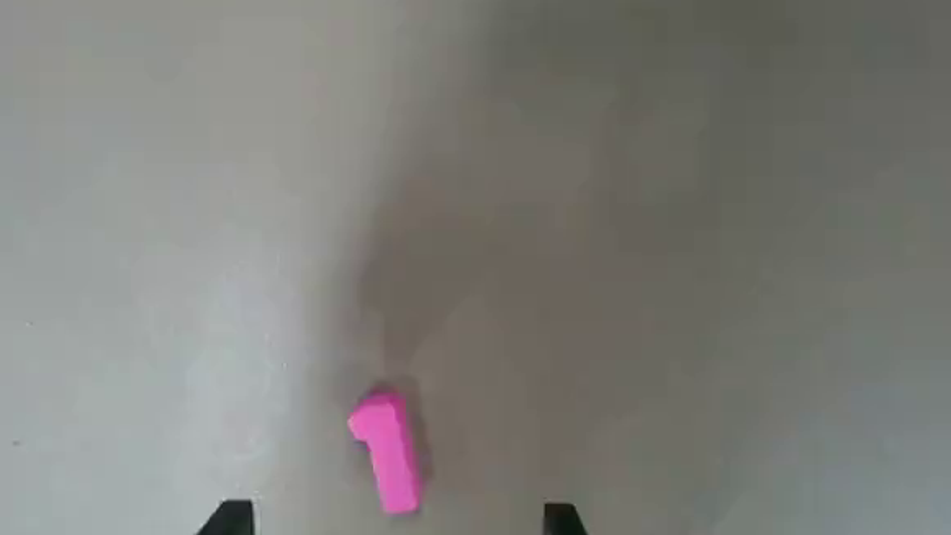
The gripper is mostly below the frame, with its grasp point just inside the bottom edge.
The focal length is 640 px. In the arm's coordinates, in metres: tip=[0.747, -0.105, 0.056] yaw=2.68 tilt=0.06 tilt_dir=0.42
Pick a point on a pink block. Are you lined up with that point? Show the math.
Pink block: at (378, 422)
Where the gripper would land: (419, 441)
Gap right in the image ≈ -0.011 m
Gap up in the image ≈ 0.009 m
Image right, in the arm's axes = (cos(yaw), sin(yaw)) = (cos(2.68), sin(2.68)) = (-0.895, 0.445)
Image up, in the arm's axes = (-sin(yaw), cos(yaw)) = (-0.445, -0.895)
Move = gap right × image right + gap up × image up = -0.011 × (-0.895, 0.445) + 0.009 × (-0.445, -0.895) = (0.006, -0.013) m
New position = tip + move = (0.747, -0.105) + (0.006, -0.013) = (0.753, -0.118) m
Length of the move = √(0.006² + (-0.013)²) = 0.014 m
Lined up (within 0.02 m)? 0.014 < 0.02, so yes
